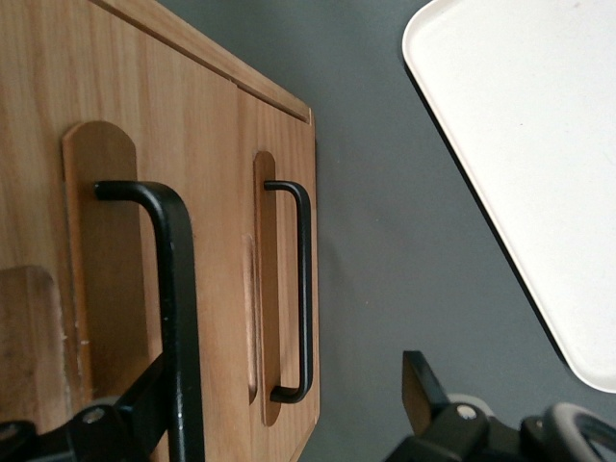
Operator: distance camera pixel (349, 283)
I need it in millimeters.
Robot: 400
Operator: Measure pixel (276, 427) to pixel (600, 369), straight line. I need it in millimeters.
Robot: 292
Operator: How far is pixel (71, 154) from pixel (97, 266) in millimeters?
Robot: 40
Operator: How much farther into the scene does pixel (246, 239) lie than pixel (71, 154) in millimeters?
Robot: 128
